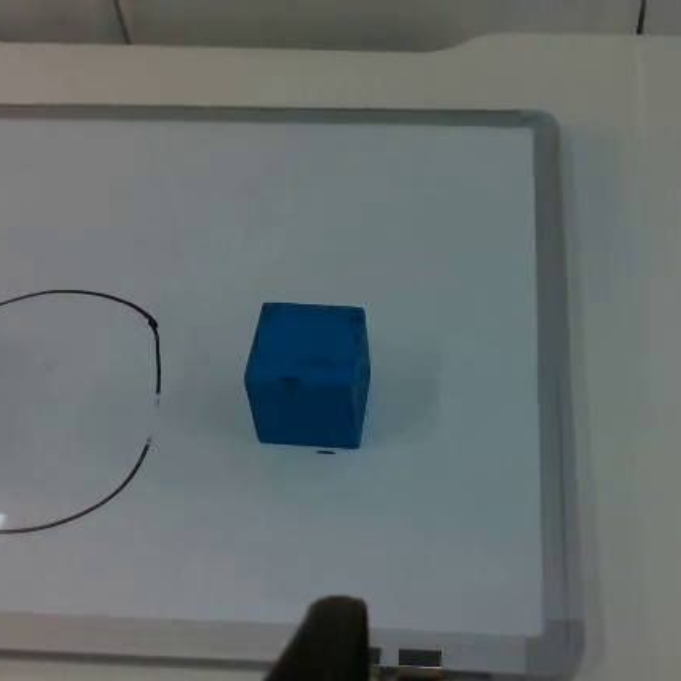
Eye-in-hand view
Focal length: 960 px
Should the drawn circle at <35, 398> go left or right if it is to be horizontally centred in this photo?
Right

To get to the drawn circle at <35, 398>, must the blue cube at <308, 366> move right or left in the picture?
Left

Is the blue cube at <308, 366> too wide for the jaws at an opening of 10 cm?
No

